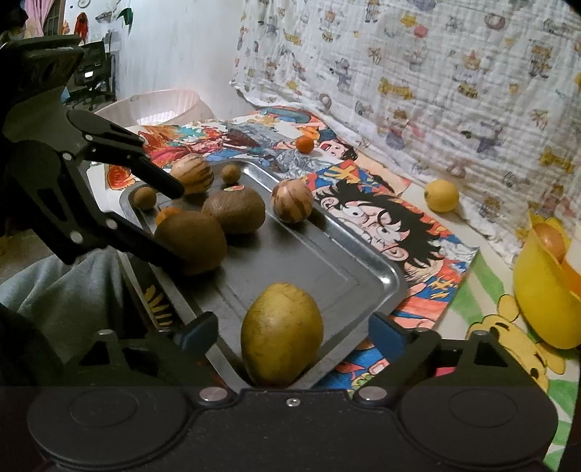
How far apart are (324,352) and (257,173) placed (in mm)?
271

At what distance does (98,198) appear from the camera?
292 millimetres

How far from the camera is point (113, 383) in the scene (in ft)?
0.16

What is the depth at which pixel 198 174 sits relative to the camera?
293 mm

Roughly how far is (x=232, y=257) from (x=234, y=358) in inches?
4.11

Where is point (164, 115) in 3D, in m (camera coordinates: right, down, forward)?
(-0.622, -0.647, 1.082)

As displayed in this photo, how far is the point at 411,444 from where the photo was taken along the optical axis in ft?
0.12

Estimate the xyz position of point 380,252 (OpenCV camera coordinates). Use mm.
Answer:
(93, 2, 284)

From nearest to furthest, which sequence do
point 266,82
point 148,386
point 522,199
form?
1. point 148,386
2. point 522,199
3. point 266,82

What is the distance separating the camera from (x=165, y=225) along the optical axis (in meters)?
0.21

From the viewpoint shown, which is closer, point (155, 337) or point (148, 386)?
point (148, 386)

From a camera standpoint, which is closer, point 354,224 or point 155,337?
point 155,337

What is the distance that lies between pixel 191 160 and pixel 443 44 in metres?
0.44

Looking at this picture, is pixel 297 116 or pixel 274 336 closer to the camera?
pixel 274 336

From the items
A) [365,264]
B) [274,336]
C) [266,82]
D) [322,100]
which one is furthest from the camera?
[266,82]

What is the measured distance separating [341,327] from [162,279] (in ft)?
0.51

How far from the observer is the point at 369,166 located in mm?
478

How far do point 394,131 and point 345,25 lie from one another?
25.7cm

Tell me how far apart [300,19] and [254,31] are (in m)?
0.18

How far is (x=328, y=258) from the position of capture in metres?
0.28

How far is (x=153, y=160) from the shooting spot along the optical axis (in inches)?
14.56

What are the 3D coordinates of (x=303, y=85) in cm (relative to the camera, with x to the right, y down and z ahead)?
(2.3, -39.4, 56.4)

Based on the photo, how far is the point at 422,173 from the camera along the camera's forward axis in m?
0.45
